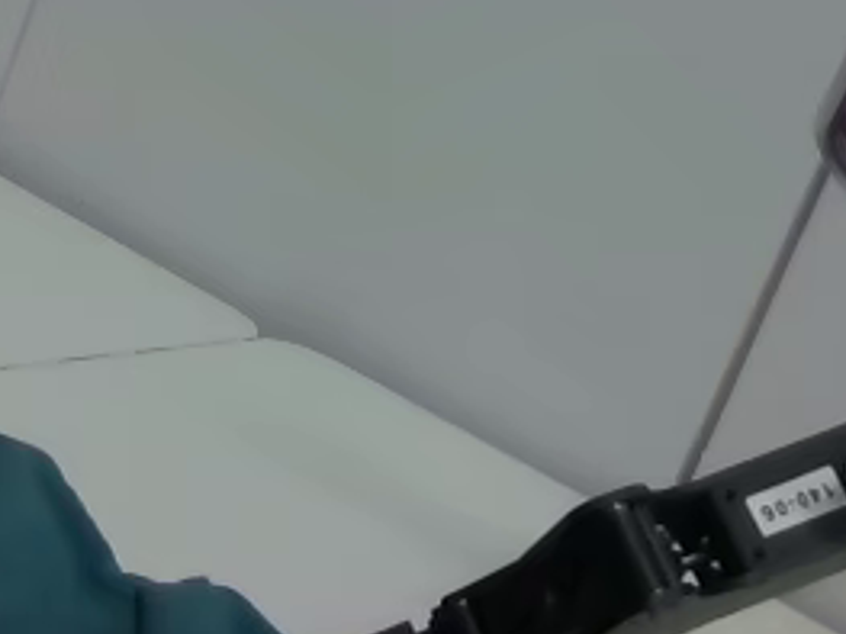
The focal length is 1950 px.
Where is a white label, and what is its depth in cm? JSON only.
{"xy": [812, 494], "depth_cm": 44.9}
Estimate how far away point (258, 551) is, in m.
0.62
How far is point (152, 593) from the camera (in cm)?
50.2
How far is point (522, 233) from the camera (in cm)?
83.5
